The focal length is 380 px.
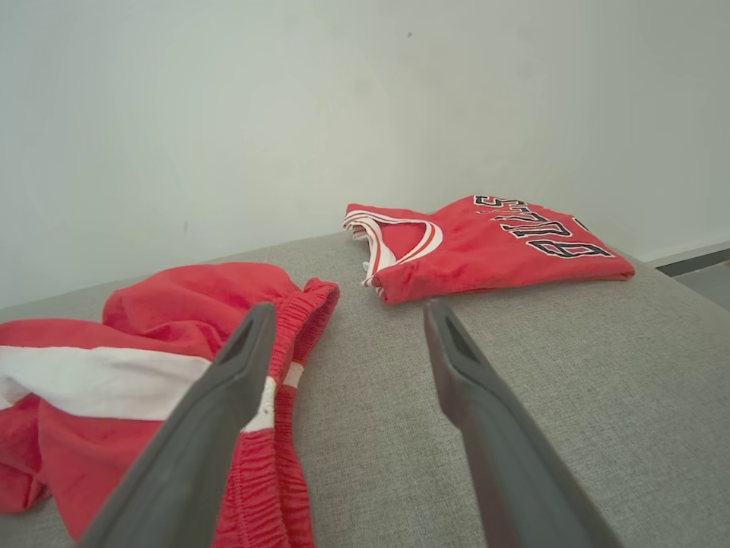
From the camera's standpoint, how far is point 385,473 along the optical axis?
0.181 m

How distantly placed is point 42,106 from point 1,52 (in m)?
0.073

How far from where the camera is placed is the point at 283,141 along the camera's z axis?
57.4 centimetres

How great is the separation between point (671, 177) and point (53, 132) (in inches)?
41.55

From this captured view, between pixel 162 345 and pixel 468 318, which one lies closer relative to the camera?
pixel 162 345

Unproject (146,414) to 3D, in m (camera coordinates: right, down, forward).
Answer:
(-0.108, 0.069, 0.177)

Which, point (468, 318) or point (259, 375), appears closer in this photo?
point (259, 375)

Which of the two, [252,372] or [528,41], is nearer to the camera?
[252,372]

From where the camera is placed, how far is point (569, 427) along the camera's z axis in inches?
7.62

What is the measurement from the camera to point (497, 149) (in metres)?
0.643

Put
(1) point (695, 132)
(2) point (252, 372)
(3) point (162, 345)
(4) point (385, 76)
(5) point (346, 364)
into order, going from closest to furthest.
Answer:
(2) point (252, 372)
(3) point (162, 345)
(5) point (346, 364)
(4) point (385, 76)
(1) point (695, 132)

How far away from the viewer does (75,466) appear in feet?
0.538

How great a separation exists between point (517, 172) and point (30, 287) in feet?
2.744

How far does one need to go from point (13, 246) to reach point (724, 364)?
2.750ft

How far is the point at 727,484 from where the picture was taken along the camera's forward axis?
0.516 ft

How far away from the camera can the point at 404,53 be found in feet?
1.831

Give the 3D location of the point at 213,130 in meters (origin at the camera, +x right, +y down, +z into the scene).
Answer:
(-0.219, -0.207, 0.550)

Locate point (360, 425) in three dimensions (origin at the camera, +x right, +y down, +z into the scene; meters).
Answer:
(-0.002, 0.086, 0.206)

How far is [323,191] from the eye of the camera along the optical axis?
616 millimetres

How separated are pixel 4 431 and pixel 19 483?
1.19 inches

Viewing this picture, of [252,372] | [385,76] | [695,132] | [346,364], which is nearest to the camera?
[252,372]

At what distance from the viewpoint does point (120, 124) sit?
0.523 metres

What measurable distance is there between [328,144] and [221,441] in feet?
1.865
